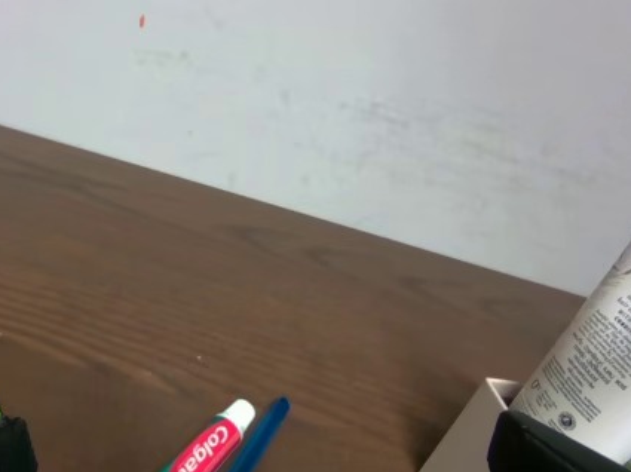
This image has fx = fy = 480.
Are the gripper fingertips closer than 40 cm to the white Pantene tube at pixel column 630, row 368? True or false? True.
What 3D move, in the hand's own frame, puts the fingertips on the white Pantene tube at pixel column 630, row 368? Right: 16.2 cm, then down: 5.5 cm, then forward: 9.3 cm.
